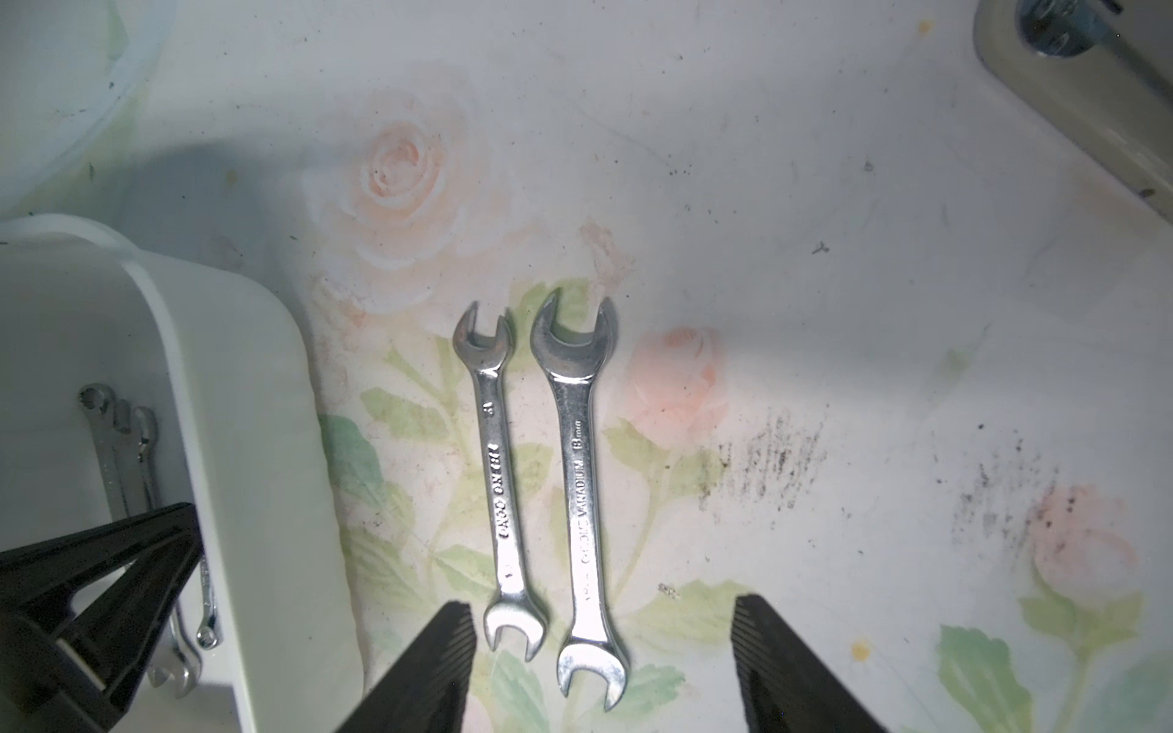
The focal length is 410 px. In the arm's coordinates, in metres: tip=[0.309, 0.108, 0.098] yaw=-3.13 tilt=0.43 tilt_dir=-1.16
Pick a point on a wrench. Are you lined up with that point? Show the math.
Wrench: pixel (572, 357)
Spot straight below the gripper: (628, 487)
Error right in the picture ≈ -0.024 m
Error up in the picture ≈ 0.052 m
Picture right, in the arm's axes = (cos(yaw), sin(yaw)) = (cos(-3.13), sin(-3.13)) = (-1.000, -0.012)
Picture up, in the arm's axes = (-sin(yaw), cos(yaw)) = (0.012, -1.000)
Move = error right · picture right + error up · picture up = -0.024 · (-1.000, -0.012) + 0.052 · (0.012, -1.000) = (0.025, -0.052) m
New position = tip + move = (0.309, 0.108) + (0.025, -0.052) = (0.334, 0.056) m
Length of the move = √(0.025² + (-0.052)²) = 0.058 m
Lined up (within 0.02 m)? 0.058 ≥ 0.02, so no
